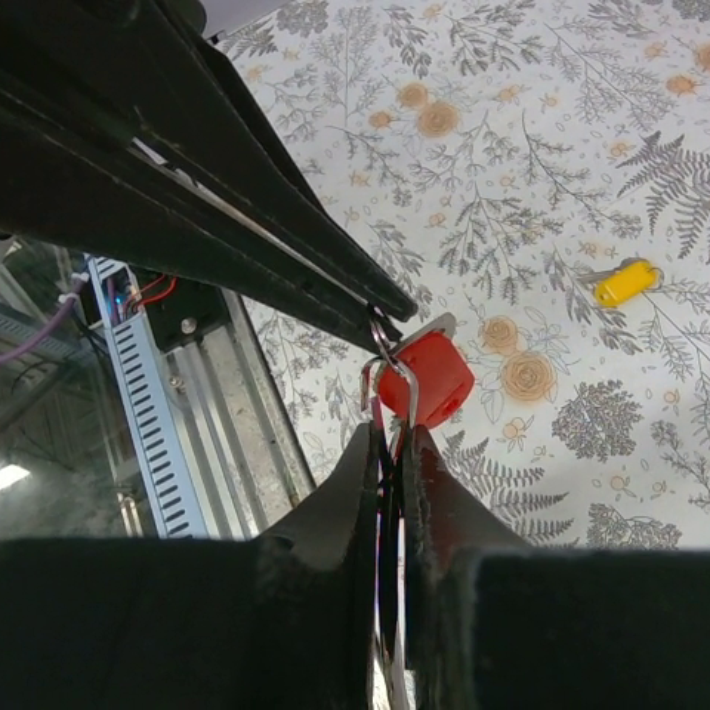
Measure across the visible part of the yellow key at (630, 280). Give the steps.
Physical span ≈ 4.8 cm
Opposite edges: (597, 300), (653, 267)
Span in pixels = √((653 - 597)² + (300 - 267)²) = 65 px
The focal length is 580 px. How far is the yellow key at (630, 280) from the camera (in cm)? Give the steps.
Depth = focal length · physical span / span in pixels = 580 · 4.8 / 65 = 42.8 cm
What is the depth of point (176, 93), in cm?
8.5
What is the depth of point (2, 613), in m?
0.031
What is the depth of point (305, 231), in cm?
10.5
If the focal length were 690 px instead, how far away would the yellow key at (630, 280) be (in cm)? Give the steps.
Depth = focal length · physical span / span in pixels = 690 · 4.8 / 65 = 51.0 cm
